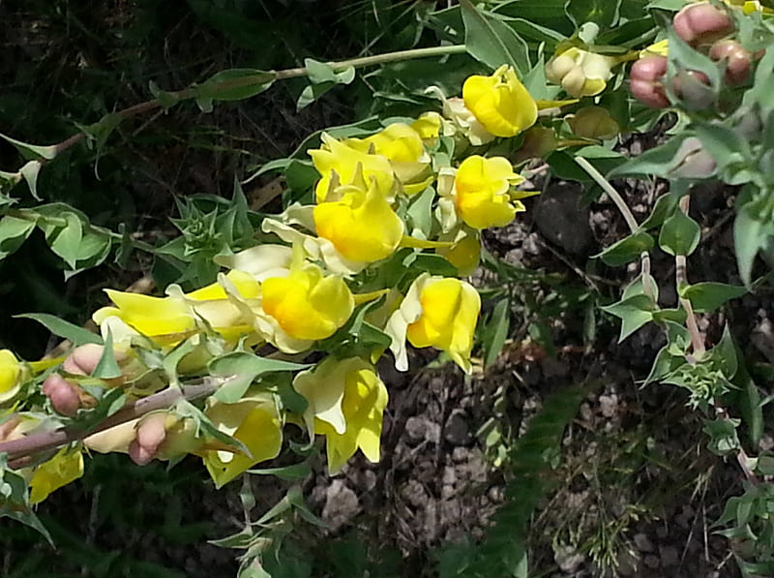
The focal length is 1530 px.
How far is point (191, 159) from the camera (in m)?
0.59
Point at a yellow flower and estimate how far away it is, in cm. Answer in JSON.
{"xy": [344, 408], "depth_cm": 39.3}
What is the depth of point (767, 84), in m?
0.33
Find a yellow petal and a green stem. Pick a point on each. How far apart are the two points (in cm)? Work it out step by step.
Yellow petal: at (500, 103), depth: about 39.9 cm
Green stem: at (625, 215), depth: about 45.4 cm
Offset across the image: about 4.9 cm
Depth offset = 45.4 - 39.9 = 5.5 cm
Total distance = sqrt(offset across the image^2 + depth offset^2) = sqrt(4.9^2 + 5.5^2) = 7.4 cm
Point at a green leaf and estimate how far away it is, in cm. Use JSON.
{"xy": [244, 373], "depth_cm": 36.5}
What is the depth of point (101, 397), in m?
0.35
